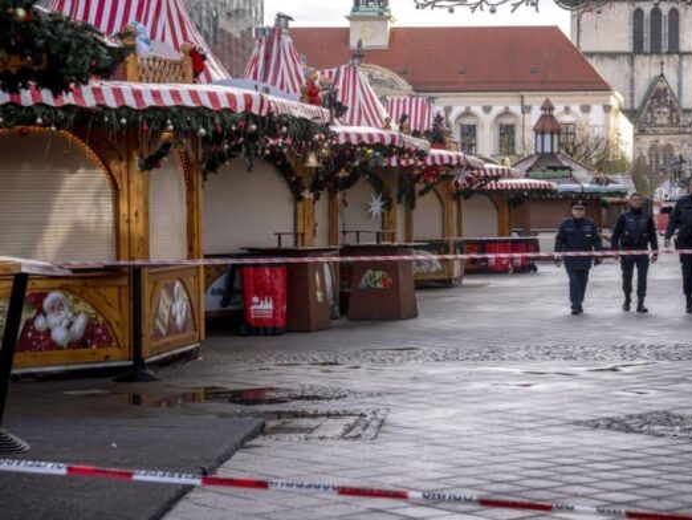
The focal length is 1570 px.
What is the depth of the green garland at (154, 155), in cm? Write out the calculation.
Opposite edges: (139, 169), (172, 142)
Real span: about 37.5 cm
Span in the image = sqrt((172 - 139)^2 + (169 - 142)^2) = 43 px
Depth = focal length * real span / span in the image = 1570 * 37.5 / 43 = 1369.2 cm
